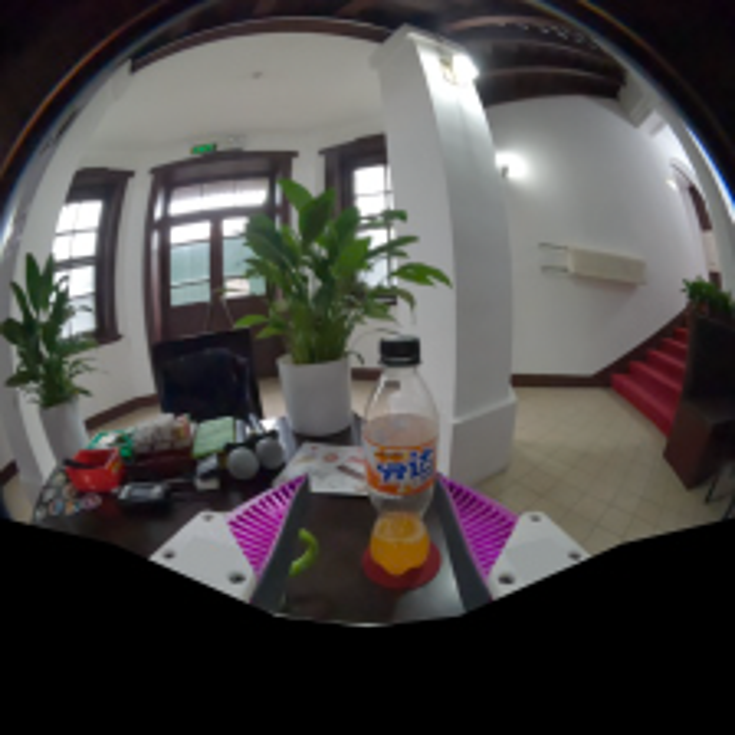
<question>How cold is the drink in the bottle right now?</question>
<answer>I can't tell its temperature from a photo.</answer>
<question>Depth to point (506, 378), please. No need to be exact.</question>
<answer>1346 millimeters.</answer>
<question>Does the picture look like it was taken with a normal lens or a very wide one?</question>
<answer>It looks like a very wide fisheye lens, with curved lines and dark edges around the view.</answer>
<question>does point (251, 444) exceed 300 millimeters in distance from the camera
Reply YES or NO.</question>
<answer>YES.</answer>
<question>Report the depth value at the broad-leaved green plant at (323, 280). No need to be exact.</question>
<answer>589 millimeters.</answer>
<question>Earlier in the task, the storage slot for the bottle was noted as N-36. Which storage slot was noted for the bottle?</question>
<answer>Slot N-36.</answer>
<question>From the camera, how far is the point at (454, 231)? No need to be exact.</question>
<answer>1036 millimeters.</answer>
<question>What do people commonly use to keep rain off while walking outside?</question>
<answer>An umbrella.</answer>
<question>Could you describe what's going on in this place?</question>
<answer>A gripper with purple ribbed fingers is positioned around a bottle of orange drink on a dark table cluttered with small items. Potted green plants stand nearby in a white-walled room with dark-framed windows and a door. On the right, red stairs lead upward.</answer>
